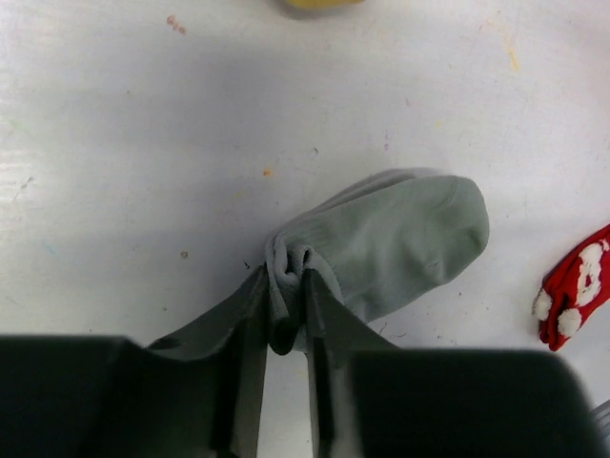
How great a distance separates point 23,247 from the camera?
4.44 inches

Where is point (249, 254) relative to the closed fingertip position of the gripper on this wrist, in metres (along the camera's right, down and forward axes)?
(-0.016, -0.008, 0.003)

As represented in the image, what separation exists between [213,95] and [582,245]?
12.09 inches

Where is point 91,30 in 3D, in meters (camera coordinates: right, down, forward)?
(-0.059, -0.056, 0.102)

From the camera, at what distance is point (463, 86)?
177 mm

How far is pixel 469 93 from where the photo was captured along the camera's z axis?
0.18 m

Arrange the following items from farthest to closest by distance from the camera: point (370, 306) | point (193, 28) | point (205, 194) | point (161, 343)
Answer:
1. point (370, 306)
2. point (205, 194)
3. point (193, 28)
4. point (161, 343)

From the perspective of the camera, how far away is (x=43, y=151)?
0.350 feet

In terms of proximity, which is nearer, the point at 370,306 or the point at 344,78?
the point at 344,78

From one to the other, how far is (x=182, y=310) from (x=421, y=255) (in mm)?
115

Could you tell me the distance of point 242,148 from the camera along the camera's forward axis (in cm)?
13.5

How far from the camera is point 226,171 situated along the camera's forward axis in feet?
0.44

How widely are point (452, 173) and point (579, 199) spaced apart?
0.481 feet

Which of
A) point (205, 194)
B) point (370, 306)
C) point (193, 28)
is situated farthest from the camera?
point (370, 306)

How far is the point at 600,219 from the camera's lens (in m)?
0.30

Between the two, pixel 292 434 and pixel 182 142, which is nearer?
pixel 182 142

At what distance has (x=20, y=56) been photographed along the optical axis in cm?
9.7

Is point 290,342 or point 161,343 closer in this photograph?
point 161,343

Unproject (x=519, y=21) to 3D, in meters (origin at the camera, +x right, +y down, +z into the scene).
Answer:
(0.105, -0.102, 0.180)

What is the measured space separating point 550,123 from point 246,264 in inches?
7.87

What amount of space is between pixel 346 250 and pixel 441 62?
3.71 inches

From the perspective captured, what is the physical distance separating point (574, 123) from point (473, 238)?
118 millimetres

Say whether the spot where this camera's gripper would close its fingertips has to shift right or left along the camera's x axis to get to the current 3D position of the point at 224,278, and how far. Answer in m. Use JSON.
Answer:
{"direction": "left", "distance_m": 0.026}

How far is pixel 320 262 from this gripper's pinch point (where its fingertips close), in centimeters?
1.7

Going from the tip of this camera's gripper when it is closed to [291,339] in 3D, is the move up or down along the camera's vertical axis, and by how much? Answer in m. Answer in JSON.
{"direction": "down", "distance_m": 0.022}

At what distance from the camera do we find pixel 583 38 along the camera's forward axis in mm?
208

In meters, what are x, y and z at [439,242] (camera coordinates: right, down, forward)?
(0.068, 0.006, 0.187)
